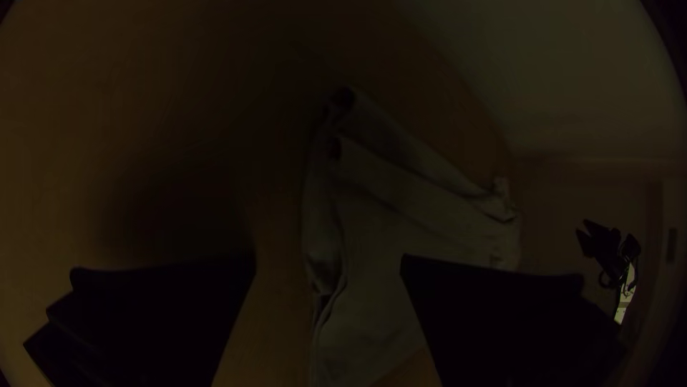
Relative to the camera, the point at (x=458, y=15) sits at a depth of 23.1cm.
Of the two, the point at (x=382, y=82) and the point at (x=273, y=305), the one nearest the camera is the point at (x=273, y=305).
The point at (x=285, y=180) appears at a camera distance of 13.0cm.
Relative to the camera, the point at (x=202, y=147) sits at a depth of 10.1cm.
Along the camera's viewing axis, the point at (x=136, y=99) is 7.9cm out.
